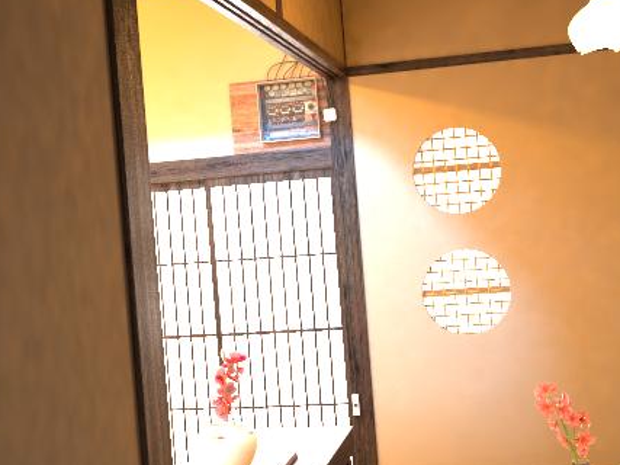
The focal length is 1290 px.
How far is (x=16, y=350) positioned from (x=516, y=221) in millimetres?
4648

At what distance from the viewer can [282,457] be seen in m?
4.26

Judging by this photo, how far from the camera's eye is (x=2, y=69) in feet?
6.52

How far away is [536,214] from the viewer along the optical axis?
6.36m

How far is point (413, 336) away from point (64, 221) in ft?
14.3

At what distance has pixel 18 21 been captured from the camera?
207 centimetres

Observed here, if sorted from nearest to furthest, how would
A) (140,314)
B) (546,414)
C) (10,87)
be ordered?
(10,87), (140,314), (546,414)

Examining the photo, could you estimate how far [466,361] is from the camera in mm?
6425

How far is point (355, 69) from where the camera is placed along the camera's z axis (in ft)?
21.2

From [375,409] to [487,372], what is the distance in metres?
0.58

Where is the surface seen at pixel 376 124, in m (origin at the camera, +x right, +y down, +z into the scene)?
(0.33, -0.54, 6.46)

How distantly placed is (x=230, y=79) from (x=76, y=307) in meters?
4.41

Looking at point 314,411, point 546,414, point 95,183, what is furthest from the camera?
point 314,411

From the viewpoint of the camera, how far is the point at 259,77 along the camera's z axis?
6.54 m

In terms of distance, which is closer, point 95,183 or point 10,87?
point 10,87

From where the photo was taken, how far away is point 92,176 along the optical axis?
7.85ft

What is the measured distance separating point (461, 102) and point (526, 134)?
0.35 meters

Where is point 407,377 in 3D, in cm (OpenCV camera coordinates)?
(48, 72, 647)

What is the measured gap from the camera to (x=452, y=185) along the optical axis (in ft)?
56.6

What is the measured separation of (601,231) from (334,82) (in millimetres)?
1473

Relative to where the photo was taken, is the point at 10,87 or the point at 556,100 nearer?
the point at 10,87

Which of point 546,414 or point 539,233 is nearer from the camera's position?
point 546,414

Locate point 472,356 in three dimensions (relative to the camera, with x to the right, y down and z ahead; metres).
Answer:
(0.79, 0.61, 6.42)
